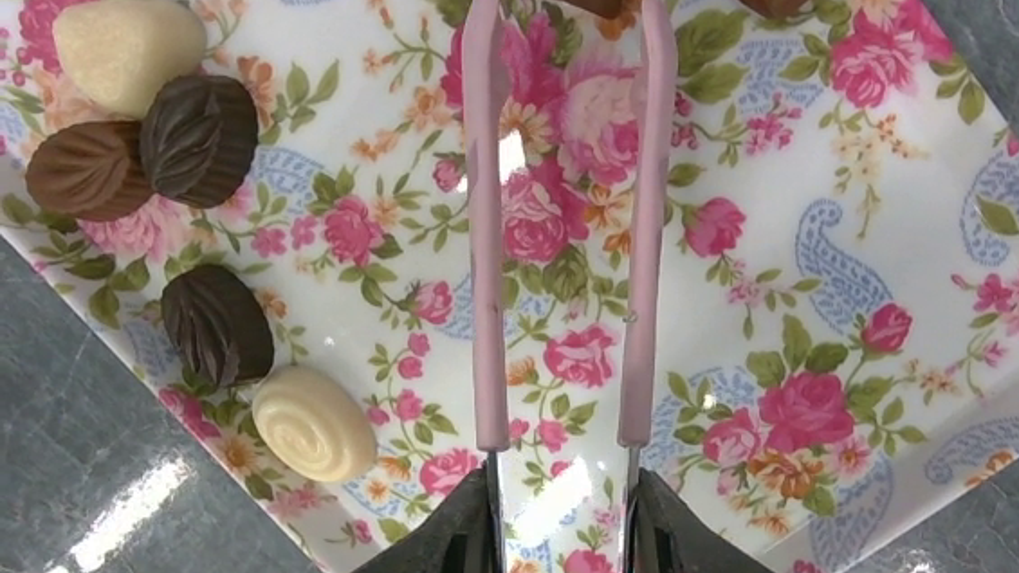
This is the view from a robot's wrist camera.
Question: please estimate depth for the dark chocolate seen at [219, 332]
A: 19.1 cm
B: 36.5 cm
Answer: A

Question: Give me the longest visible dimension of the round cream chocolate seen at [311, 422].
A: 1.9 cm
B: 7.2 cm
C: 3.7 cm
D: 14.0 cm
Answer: C

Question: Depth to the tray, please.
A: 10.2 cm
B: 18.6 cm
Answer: B

